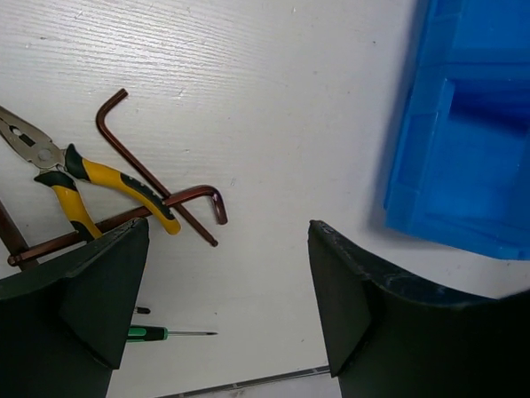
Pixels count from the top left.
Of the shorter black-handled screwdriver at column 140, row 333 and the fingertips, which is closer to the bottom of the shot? The shorter black-handled screwdriver at column 140, row 333 is closer to the bottom edge than the fingertips.
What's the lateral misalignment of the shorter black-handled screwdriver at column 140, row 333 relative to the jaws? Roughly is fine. From here, 8 centimeters left.
